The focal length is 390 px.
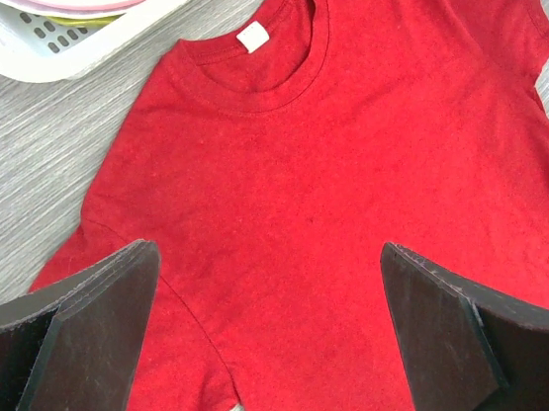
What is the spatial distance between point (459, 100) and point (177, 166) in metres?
0.32

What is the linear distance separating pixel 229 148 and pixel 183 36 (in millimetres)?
113

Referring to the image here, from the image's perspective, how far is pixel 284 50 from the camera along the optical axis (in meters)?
0.38

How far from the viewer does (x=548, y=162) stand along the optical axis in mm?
459

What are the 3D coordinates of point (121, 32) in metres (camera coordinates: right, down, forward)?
(-0.095, -0.108, 0.240)

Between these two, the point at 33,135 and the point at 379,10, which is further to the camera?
the point at 379,10

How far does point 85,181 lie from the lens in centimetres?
32.0

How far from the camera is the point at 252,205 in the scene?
356 mm

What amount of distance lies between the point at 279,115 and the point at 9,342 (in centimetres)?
33.0

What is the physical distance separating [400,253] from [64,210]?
280 mm

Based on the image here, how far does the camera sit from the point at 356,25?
1.334 ft

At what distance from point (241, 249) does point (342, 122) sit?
16.4 centimetres

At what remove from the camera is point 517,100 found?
1.504 ft

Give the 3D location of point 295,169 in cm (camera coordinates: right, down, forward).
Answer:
(2.0, -3.5, 37.2)

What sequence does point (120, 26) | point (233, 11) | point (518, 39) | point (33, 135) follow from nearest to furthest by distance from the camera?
point (120, 26), point (33, 135), point (233, 11), point (518, 39)

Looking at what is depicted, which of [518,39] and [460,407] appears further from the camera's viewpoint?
[518,39]

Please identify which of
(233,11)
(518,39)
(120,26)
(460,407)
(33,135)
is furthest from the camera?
(518,39)

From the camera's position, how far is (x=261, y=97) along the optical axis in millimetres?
367

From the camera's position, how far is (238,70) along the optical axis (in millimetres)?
365

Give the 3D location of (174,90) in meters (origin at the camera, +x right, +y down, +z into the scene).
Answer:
(-0.088, -0.102, 0.343)

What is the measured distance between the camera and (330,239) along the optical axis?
37.5 centimetres

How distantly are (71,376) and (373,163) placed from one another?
35.3cm
